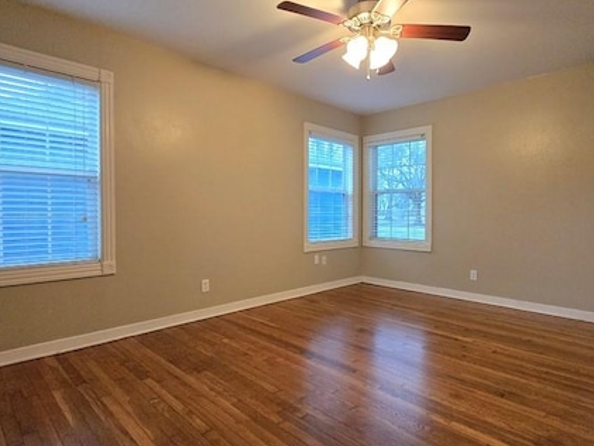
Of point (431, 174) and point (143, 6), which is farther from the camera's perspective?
point (431, 174)

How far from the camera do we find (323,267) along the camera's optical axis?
15.8 feet

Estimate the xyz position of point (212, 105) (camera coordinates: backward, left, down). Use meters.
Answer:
(-3.62, 0.84, -1.19)

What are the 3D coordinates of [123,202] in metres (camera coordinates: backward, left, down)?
(-3.10, 1.47, -0.18)

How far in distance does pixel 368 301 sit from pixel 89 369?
2841 millimetres

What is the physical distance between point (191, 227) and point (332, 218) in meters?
2.10

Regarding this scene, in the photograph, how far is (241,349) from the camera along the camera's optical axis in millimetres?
2810

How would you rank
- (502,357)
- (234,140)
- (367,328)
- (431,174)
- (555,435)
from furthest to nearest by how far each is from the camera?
(431,174) → (234,140) → (367,328) → (502,357) → (555,435)

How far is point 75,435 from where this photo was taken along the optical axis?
5.85 feet

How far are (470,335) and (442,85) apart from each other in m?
2.69

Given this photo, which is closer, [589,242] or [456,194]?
[589,242]

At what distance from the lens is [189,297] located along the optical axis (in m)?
3.54

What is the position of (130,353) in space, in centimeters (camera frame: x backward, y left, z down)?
(-277, 126, 99)

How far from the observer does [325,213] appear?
16.0 ft

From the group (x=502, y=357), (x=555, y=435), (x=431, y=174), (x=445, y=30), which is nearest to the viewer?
(x=555, y=435)

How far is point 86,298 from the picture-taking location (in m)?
2.94

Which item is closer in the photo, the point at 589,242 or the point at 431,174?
the point at 589,242

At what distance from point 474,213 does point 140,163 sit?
3.65m

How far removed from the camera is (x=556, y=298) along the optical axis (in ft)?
11.6

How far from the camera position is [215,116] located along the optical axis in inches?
144

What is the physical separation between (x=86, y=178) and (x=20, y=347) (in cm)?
131

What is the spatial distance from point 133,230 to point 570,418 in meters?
3.30

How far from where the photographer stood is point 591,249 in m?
3.30
